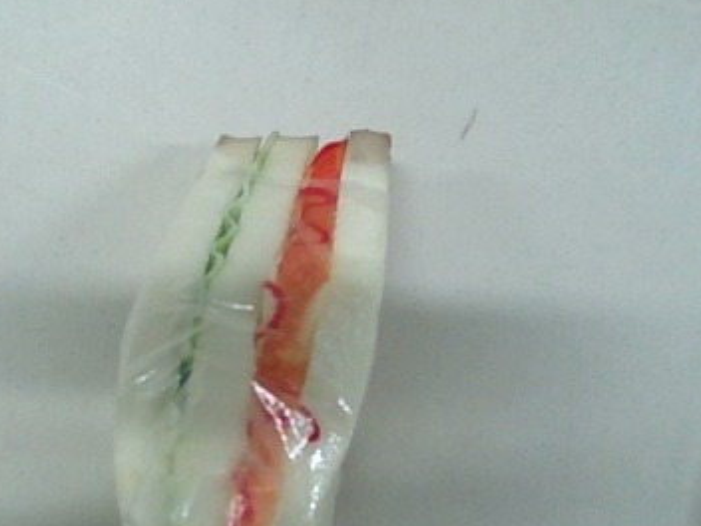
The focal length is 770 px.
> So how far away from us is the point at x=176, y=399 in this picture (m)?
0.131 metres
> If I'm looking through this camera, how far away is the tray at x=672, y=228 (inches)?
9.7 inches
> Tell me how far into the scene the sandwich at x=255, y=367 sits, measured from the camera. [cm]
13.7 centimetres
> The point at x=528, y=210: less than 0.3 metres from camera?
yes
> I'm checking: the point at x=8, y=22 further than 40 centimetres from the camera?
no
